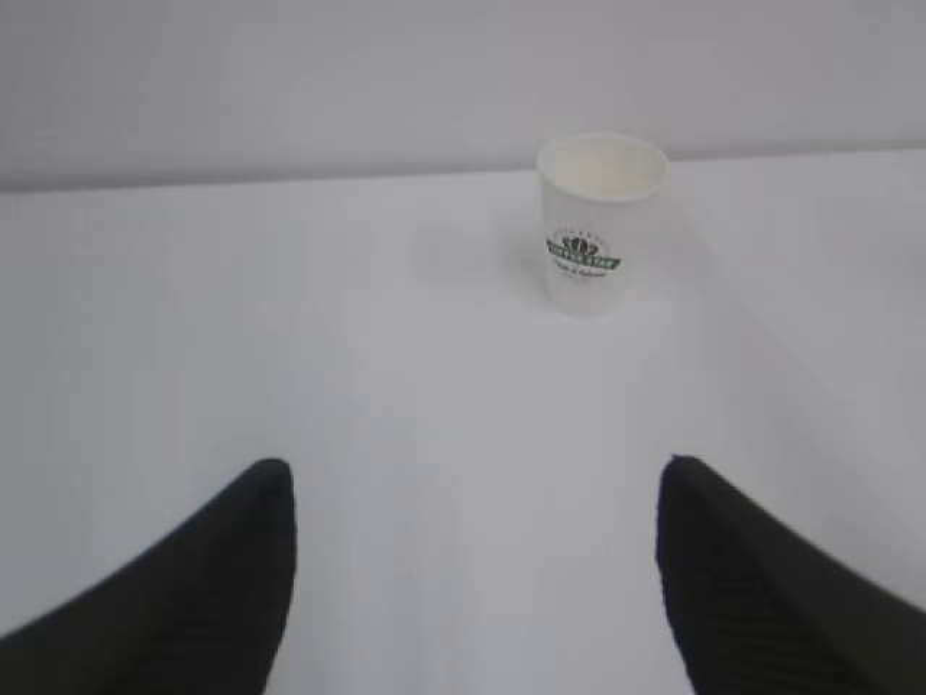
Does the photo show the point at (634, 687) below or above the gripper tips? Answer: The point at (634, 687) appears below the gripper tips in the photo.
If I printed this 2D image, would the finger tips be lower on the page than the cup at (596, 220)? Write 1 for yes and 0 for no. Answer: 1.
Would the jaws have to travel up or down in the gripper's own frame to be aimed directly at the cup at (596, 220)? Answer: To aim directly at the cup at (596, 220), the end effector must shift, in its own frame, down.
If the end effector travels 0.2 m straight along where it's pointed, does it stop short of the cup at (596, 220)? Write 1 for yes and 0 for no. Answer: 1
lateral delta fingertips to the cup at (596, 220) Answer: For the cup at (596, 220): 85 mm to the right.
